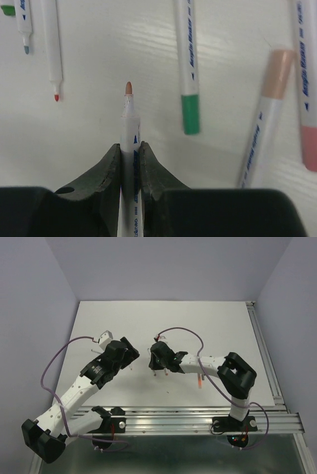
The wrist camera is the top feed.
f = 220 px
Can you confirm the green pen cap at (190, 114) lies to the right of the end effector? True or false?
true
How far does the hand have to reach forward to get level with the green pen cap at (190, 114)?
That'd be 1.1 in.
